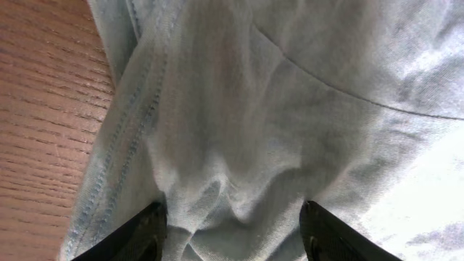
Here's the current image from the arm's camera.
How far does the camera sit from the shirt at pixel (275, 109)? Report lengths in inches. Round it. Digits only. 4
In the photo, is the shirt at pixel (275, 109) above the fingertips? yes
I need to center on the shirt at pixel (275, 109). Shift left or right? right
